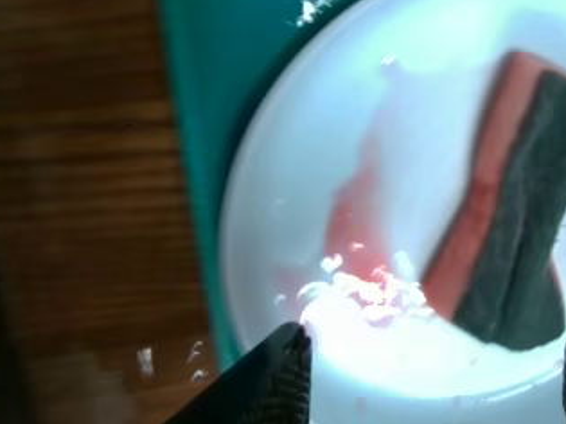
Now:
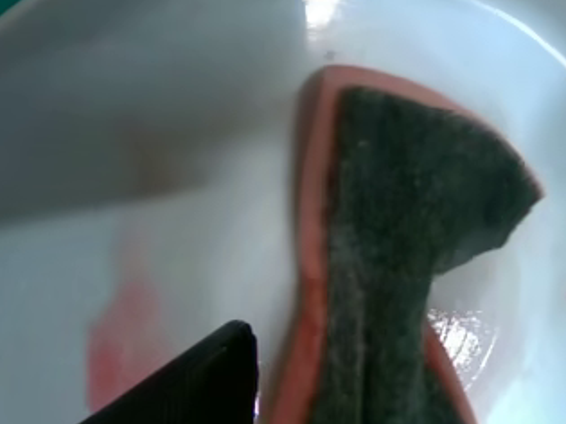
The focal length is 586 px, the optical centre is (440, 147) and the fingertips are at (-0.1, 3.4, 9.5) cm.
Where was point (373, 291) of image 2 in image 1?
[534, 198]
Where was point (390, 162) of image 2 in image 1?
[560, 121]
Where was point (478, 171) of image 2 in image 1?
out of view
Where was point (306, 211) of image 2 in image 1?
[491, 141]
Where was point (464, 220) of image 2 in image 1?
out of view
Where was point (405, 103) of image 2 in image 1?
out of view
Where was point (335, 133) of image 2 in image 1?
[533, 97]
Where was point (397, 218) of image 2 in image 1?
[560, 155]
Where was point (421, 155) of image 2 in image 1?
out of view
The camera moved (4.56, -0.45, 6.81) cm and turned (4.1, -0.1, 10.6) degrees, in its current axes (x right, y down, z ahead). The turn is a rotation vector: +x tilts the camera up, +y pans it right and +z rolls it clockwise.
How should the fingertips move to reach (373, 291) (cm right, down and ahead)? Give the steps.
Same point in image 1: (534, 198)
Lens distortion: small
Corrected for the turn = (534, 198) rotated by (-4.1, 0.1, -10.6) degrees = (548, 222)
Disparity in x = 548 - 373 = 175 px
Pixels from centre = 548 - 440 = 108 px
Depth = (focal length * move right - pixels from centre * move ahead) / disparity = (586 * 4.56 - 108 * 6.81) / 175 = (2672.16 - 735.48) / 175 = 1936.68 / 175 = 11.1 cm
Right of the camera = (x - centre x) * depth / focal length = (373 - 440) * 11.1 / 586 = -1.3 cm
Down from the camera = (y - centre y) * depth / focal length = (291 - 147) * 11.1 / 586 = 2.7 cm
From the fingertips = (right, down, depth) - fingertips = (-1.3, 2.7, 11.1) - (-0.1, 3.4, 9.5) = (-1.2, -0.7, 1.6) cm
Would closing now pinch that exact spot? no
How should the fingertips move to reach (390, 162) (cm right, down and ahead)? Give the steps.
Same point in image 1: (560, 121)
Lens distortion: small
Corrected for the turn = (560, 121) rotated by (-4.1, 0.1, -10.6) degrees = (558, 141)
Disparity in x = 558 - 390 = 168 px
Pixels from centre = 558 - 440 = 118 px
Depth = (focal length * move right - pixels from centre * move ahead) / disparity = (586 * 4.56 - 118 * 6.81) / 168 = (2672.16 - 803.58) / 168 = 1868.58 / 168 = 11.1 cm
Right of the camera = (x - centre x) * depth / focal length = (390 - 440) * 11.1 / 586 = -0.9 cm
Down from the camera = (y - centre y) * depth / focal length = (162 - 147) * 11.1 / 586 = 0.3 cm
From the fingertips = (right, down, depth) - fingertips = (-0.9, 0.3, 11.1) - (-0.1, 3.4, 9.5) = (-0.8, -3.1, 1.6) cm
Would closing now pinch that exact spot? no
